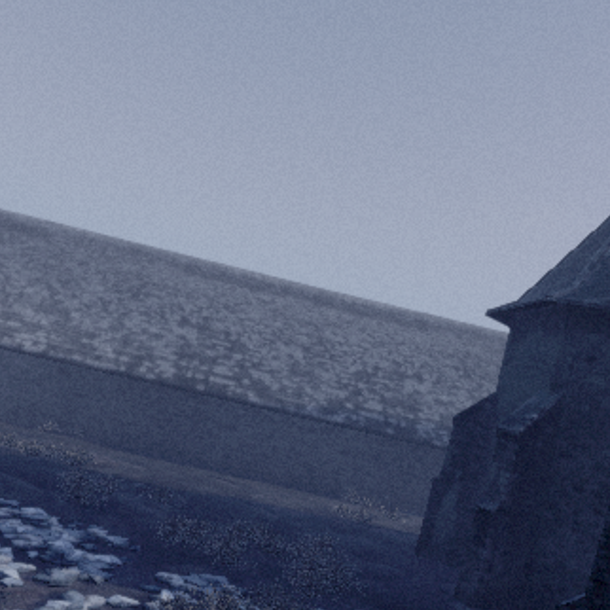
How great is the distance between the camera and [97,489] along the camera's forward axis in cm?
1514

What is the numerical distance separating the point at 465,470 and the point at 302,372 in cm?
1057

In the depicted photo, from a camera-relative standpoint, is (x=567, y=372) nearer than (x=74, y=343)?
Yes

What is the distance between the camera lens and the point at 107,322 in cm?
2554

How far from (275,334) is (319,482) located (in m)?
7.24

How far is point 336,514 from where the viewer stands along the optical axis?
19.5 meters

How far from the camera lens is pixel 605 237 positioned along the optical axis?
16.2 meters

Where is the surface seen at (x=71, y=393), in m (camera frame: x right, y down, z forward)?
(-9.33, 3.59, 23.38)

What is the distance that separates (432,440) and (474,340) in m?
8.44

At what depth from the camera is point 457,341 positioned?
102 ft

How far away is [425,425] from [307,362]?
5.72 metres

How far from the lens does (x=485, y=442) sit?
1699 centimetres

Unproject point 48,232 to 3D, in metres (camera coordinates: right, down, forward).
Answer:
(-12.75, -3.46, 29.78)

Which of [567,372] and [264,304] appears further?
[264,304]

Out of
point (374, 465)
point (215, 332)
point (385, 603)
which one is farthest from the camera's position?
point (215, 332)

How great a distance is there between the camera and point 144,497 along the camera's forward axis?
52.8ft

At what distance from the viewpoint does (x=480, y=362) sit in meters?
30.1

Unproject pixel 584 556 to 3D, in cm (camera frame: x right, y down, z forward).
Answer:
(614, 560, 1327)

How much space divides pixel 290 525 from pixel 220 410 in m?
8.04

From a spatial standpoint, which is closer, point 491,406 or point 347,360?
point 491,406

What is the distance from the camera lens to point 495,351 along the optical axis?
31.2m

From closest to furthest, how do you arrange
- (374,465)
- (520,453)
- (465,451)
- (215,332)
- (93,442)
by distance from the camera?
(520,453) → (465,451) → (93,442) → (374,465) → (215,332)

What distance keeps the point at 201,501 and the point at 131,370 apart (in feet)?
26.8
